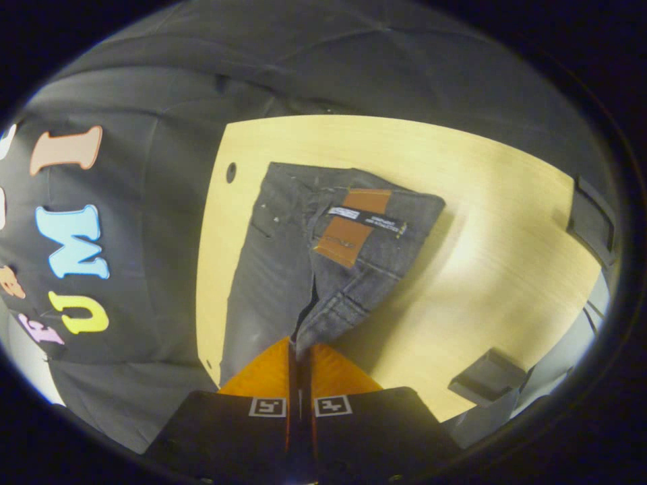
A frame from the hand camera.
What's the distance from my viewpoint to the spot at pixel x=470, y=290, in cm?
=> That's 16.1 cm.
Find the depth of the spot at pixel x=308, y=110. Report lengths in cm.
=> I'd estimate 70.4 cm.
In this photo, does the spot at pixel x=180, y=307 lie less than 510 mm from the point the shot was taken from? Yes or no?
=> no
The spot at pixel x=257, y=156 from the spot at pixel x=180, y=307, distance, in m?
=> It comes to 0.830 m.
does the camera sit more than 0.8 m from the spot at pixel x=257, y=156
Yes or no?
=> no
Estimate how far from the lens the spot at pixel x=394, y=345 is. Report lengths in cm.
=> Around 20.5 cm.
